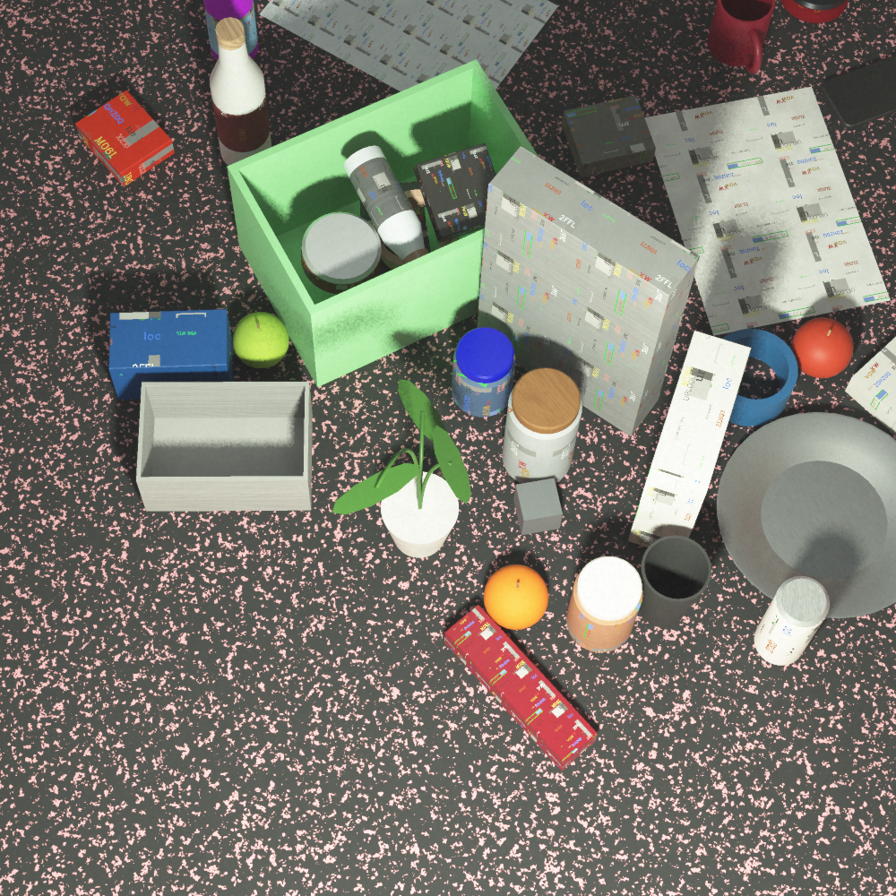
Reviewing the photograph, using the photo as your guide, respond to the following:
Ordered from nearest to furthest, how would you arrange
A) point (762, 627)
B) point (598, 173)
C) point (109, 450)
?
point (762, 627) → point (109, 450) → point (598, 173)

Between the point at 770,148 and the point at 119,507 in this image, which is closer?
the point at 119,507

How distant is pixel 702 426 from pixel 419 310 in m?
0.361

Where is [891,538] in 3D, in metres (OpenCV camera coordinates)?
(0.475, 0.097, 2.015)

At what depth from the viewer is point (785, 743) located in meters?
1.928

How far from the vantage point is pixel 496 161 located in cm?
211.8

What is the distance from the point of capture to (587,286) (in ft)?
6.079

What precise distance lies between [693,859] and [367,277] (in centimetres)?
68.9

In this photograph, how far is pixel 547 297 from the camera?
6.320 ft

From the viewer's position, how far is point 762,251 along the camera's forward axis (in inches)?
85.10

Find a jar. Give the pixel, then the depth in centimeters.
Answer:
[541, 426], 189.8 centimeters

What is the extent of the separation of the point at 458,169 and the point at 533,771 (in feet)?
2.090

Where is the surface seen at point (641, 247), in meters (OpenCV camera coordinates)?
(0.184, -0.190, 1.789)

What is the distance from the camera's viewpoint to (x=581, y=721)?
1.895 metres

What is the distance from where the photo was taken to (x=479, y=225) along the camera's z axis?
2.003 m

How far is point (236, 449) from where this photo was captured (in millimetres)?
2043

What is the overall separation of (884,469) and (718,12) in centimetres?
58.2
